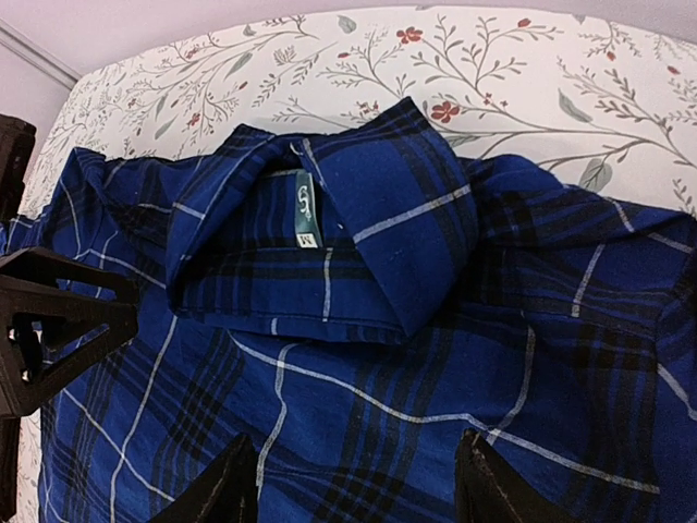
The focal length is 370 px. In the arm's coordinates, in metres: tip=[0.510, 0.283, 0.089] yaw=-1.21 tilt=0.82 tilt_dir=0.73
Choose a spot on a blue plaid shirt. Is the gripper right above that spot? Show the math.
Blue plaid shirt: at (482, 294)
Going straight down, the gripper lands at: (402, 424)
Error right in the image ≈ 0.036 m
Error up in the image ≈ 0.054 m
Image right, in the arm's axes = (cos(yaw), sin(yaw)) = (cos(-1.21), sin(-1.21)) = (0.353, -0.936)
Image up, in the arm's axes = (-sin(yaw), cos(yaw)) = (0.936, 0.353)
Move = error right · image right + error up · image up = 0.036 · (0.353, -0.936) + 0.054 · (0.936, 0.353) = (0.063, -0.015) m
Goal = tip + move = (0.510, 0.283) + (0.063, -0.015) = (0.573, 0.268) m
Distance to move = √(0.063² + (-0.015)²) = 0.065 m
Lined up (within 0.02 m)? 0.065 ≥ 0.02, so no
